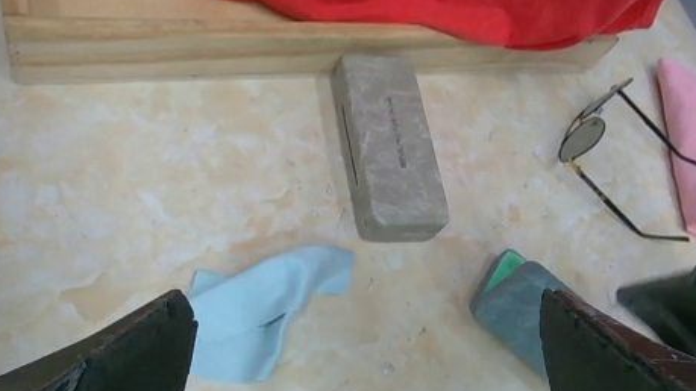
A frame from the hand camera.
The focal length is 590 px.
Depth-wise, along the approach, the light blue wiping cloth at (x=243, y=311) lies in front of the fingers by 0.13 m.
Measured against the claw, the light blue wiping cloth lies left.
